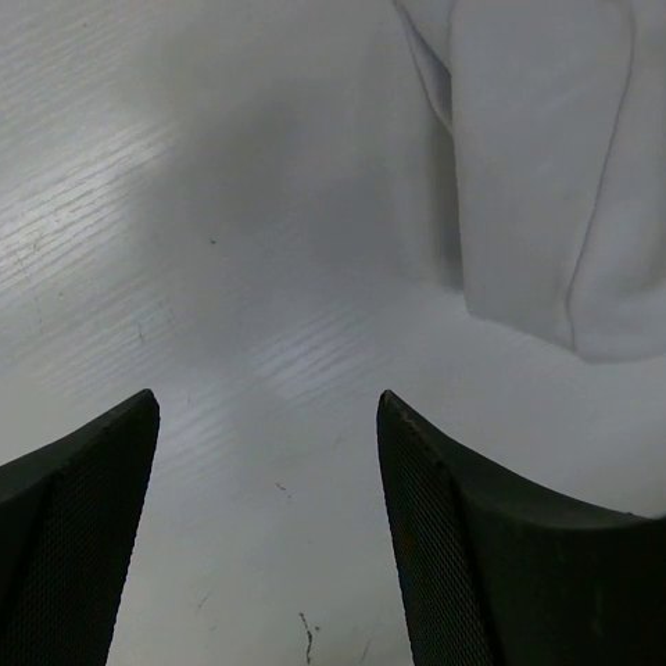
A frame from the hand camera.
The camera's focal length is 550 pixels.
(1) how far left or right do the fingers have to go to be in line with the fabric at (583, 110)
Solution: right by 10.5 cm
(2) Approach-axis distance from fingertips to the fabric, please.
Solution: 9.3 cm
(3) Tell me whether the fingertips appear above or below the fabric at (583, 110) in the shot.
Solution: below
